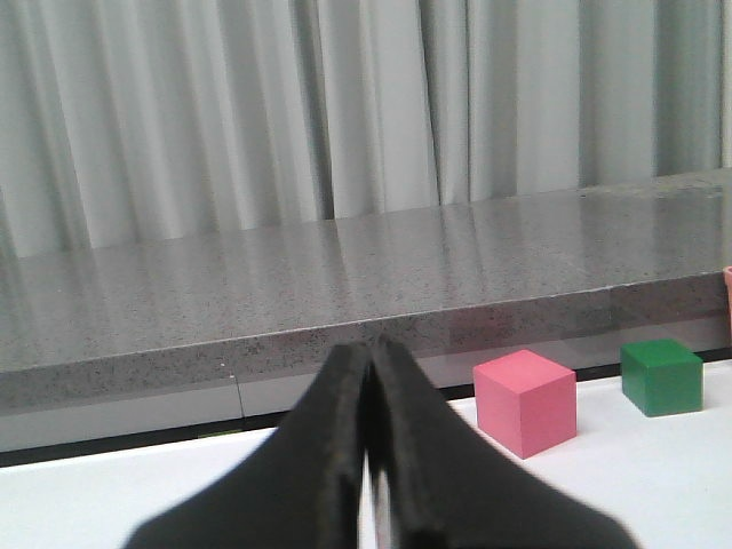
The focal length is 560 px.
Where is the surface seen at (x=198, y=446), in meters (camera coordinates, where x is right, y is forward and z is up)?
(-0.164, 0.550, -0.192)

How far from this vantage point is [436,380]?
56.8 centimetres

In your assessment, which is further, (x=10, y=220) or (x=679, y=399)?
(x=10, y=220)

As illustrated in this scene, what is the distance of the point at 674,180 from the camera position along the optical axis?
1.126 m

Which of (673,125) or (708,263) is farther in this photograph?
(673,125)

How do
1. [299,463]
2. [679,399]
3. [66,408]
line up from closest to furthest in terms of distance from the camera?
[299,463] < [679,399] < [66,408]

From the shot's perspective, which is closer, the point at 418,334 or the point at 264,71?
the point at 418,334

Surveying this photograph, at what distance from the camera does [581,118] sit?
1.171 metres

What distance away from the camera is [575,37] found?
1123 millimetres

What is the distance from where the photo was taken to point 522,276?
24.65 inches

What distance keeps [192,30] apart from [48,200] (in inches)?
18.24

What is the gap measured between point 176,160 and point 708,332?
0.978 metres

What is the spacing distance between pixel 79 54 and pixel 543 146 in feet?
3.166

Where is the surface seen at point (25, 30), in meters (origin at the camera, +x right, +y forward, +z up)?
(-0.673, 1.114, 0.432)

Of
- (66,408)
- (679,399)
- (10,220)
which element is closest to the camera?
(679,399)

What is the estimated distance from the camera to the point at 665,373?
490 millimetres

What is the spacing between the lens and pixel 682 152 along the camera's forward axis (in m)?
1.223

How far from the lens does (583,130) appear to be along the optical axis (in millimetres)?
1189

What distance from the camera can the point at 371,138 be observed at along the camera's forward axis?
119.0 centimetres

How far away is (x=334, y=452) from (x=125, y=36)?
121.1cm

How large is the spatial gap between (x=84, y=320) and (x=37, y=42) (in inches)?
28.69

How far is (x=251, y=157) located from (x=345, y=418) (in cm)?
112.3

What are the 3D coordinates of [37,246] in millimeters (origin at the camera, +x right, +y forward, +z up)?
(-684, 1174, 5)
